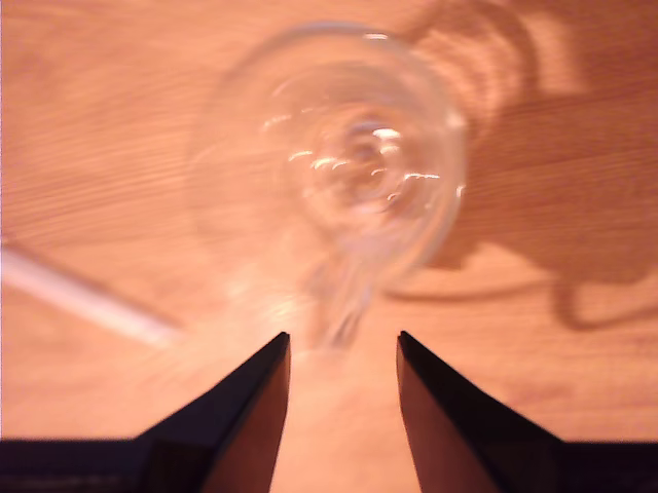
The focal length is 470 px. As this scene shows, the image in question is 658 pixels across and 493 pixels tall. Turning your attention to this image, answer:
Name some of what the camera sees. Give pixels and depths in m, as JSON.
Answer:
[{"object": "pen", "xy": [83, 298], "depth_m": 0.252}]

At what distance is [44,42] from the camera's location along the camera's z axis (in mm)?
241

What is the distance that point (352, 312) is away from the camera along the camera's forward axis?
0.232m

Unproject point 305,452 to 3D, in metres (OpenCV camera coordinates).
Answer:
(-0.015, 0.109, 0.247)

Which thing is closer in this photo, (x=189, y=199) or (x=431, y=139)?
(x=431, y=139)

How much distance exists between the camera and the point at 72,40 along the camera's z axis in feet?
0.781

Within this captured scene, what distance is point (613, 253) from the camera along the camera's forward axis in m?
0.207

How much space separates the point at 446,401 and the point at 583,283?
0.150 m

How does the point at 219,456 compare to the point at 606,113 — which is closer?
the point at 219,456

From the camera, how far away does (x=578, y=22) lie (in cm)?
19.7

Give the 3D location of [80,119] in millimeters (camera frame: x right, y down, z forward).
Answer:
(-131, -66, 243)

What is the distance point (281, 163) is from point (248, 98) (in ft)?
0.115

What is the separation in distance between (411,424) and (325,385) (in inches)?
5.18

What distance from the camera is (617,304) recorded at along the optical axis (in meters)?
0.210

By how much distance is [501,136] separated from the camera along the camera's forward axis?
20.9 centimetres

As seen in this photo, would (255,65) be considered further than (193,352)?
No

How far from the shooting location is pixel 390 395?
0.770 feet

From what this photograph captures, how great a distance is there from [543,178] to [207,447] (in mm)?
186
